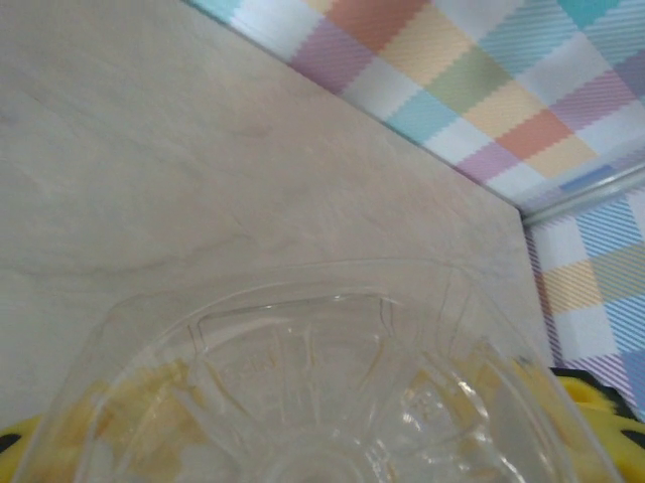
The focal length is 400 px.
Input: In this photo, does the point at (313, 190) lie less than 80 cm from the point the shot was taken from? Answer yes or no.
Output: yes
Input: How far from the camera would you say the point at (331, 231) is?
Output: approximately 45.4 cm
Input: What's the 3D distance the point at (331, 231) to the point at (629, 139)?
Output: approximately 55.1 cm
